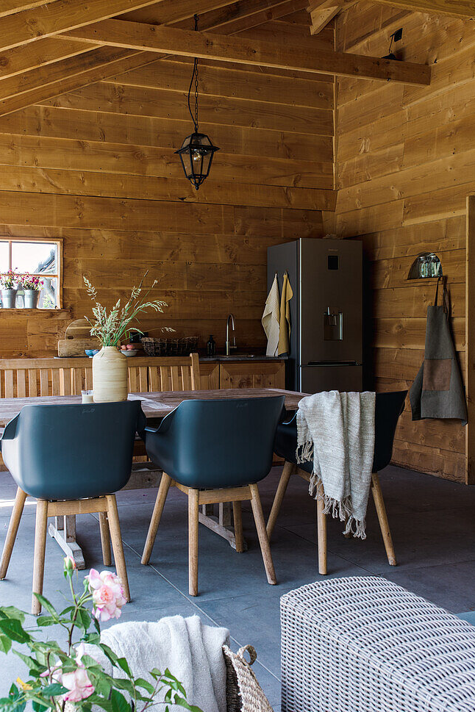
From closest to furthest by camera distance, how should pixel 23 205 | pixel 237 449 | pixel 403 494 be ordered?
pixel 237 449 → pixel 403 494 → pixel 23 205

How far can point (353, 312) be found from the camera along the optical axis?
229 inches

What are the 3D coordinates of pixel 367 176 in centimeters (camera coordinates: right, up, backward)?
(108, 149, -606)

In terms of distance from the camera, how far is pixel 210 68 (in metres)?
6.05

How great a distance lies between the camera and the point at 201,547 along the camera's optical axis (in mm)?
3558

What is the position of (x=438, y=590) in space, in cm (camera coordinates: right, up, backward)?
(82, -95, -293)

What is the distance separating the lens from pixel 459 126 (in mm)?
4979

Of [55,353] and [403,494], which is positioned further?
[55,353]

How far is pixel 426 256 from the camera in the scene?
5.31 meters

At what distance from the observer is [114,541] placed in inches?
111

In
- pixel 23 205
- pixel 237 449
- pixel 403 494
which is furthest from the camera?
pixel 23 205

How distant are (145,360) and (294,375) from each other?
120 centimetres

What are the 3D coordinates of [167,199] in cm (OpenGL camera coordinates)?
(-58, 129, -595)

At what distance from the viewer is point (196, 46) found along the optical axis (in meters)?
4.40

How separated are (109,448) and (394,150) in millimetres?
3909

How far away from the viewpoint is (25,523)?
158 inches

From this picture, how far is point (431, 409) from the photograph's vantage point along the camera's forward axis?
16.8ft

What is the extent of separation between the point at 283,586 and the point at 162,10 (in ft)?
14.0

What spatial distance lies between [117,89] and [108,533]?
3.83 m

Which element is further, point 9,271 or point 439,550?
point 9,271

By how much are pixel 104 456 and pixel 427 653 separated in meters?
1.76

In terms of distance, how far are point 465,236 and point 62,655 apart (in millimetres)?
4529

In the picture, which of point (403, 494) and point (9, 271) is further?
point (9, 271)
